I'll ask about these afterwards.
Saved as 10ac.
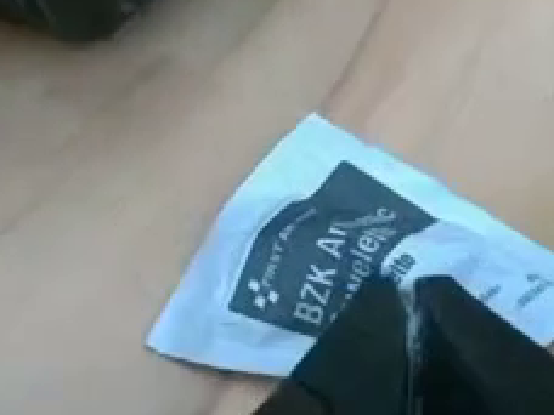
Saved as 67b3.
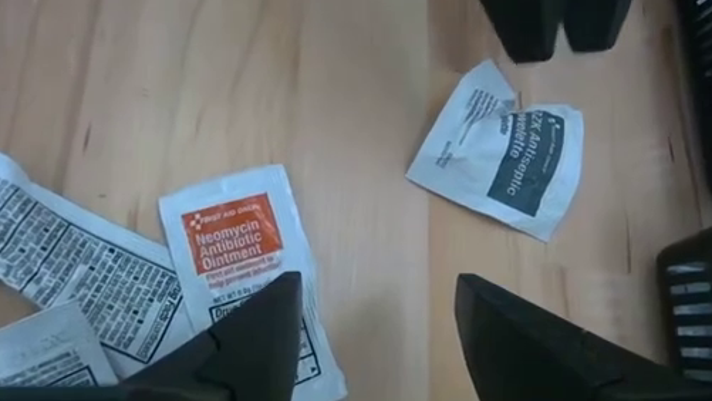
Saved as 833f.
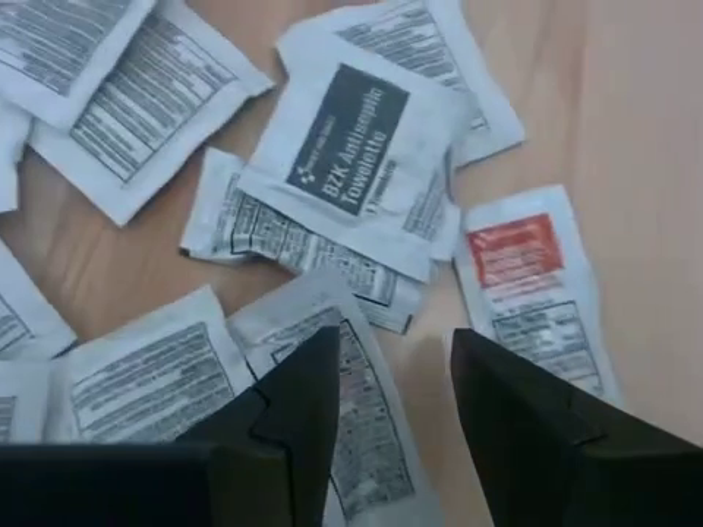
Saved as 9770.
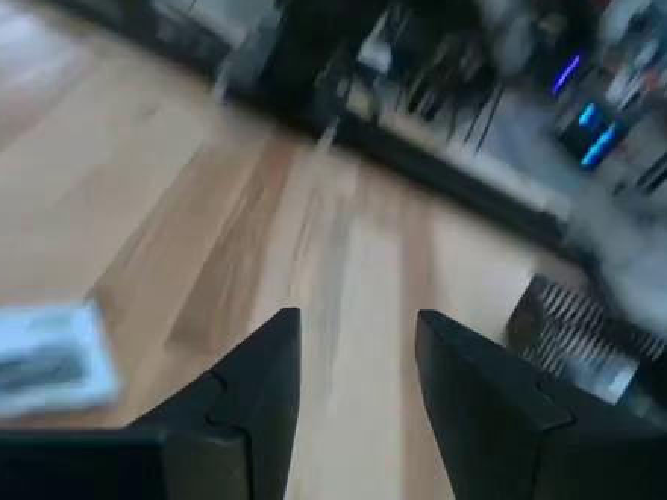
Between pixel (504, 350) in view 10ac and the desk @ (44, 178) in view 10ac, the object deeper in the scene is the desk @ (44, 178) in view 10ac.
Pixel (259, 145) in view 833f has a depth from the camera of 12.1 centimetres.
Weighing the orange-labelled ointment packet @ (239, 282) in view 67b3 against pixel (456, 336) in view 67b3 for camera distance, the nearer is the orange-labelled ointment packet @ (239, 282) in view 67b3.
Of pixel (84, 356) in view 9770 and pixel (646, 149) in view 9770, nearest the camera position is pixel (84, 356) in view 9770.
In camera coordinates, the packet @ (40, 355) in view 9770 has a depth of 19.6 centimetres.
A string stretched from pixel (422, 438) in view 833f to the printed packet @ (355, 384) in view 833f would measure 2.1 centimetres.
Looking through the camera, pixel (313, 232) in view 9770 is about 35.9 centimetres away.
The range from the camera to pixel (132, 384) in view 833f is 10.7 centimetres.
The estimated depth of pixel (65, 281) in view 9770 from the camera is 23.1 centimetres.
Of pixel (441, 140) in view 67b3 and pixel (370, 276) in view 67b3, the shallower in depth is pixel (370, 276) in view 67b3.
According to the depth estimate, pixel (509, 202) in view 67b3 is 15.4 centimetres from the camera.
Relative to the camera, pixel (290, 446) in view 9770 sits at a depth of 9.1 centimetres.
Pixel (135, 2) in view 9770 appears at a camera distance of 41.3 centimetres.
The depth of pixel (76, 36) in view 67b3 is 11.1 centimetres.
